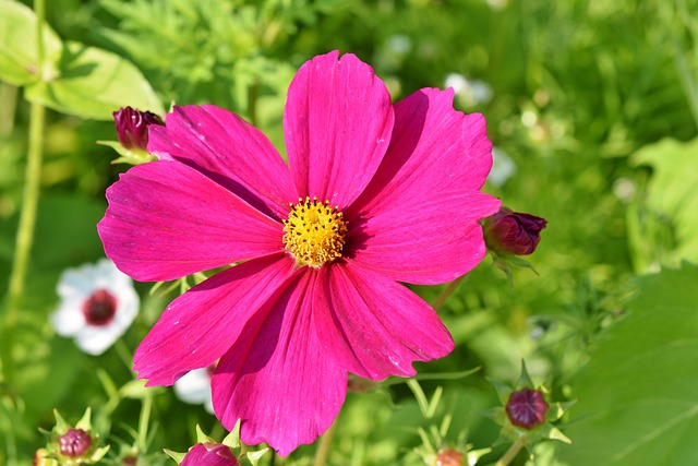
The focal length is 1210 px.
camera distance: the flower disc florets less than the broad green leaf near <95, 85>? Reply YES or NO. YES.
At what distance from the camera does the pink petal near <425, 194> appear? ~22.9 cm.
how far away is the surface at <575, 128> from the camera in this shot ~40.6 cm.
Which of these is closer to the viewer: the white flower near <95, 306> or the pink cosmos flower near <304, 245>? The pink cosmos flower.
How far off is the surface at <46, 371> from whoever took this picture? ~34.0 cm.
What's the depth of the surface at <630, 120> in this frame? ~40.2 cm.
